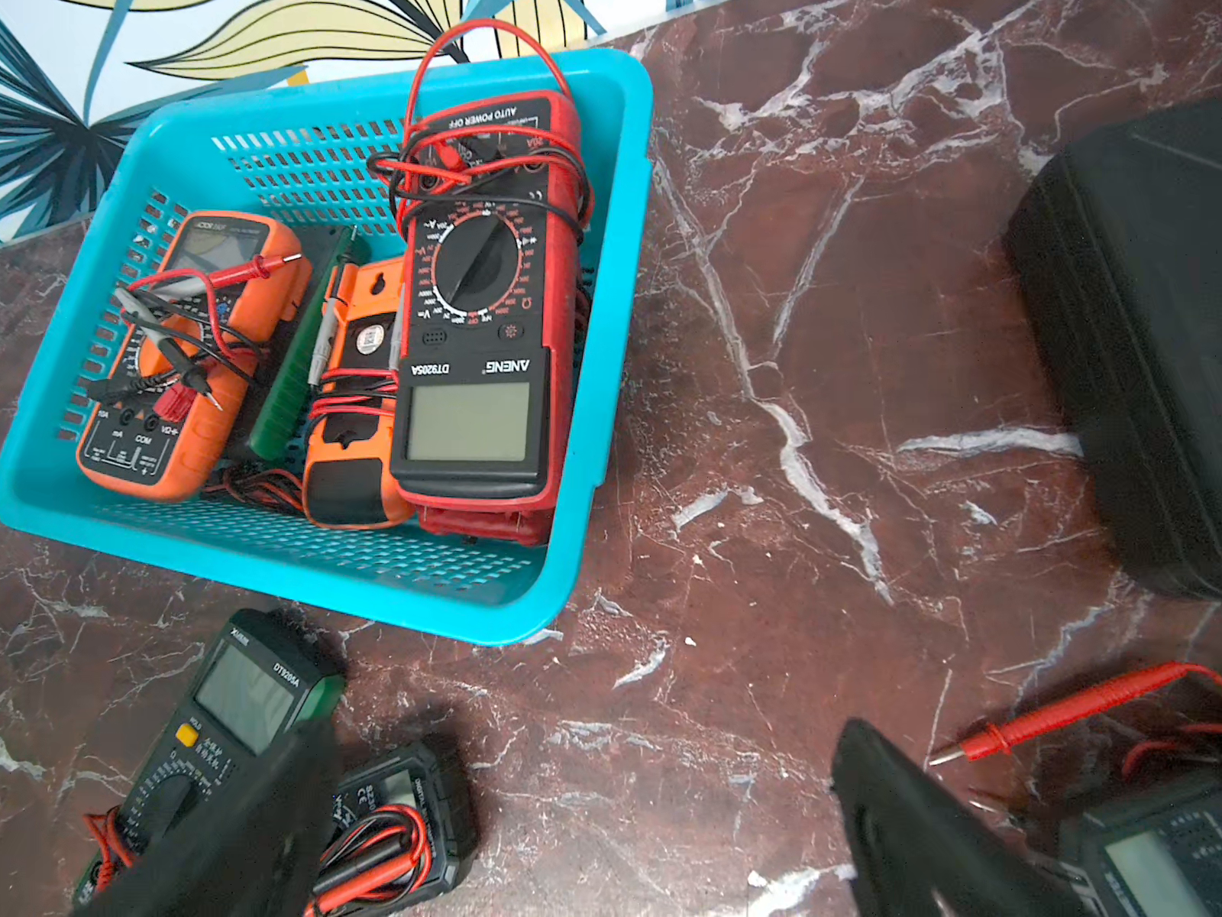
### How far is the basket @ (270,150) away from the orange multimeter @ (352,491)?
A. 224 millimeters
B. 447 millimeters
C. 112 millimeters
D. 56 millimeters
A.

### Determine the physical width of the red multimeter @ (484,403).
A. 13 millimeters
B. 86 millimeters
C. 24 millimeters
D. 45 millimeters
B.

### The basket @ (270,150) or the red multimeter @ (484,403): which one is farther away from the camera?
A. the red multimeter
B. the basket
B.

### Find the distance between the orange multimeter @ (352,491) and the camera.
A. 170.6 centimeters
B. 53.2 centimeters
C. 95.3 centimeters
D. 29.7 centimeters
D.

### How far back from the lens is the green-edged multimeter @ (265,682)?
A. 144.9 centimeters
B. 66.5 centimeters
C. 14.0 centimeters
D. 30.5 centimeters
D.

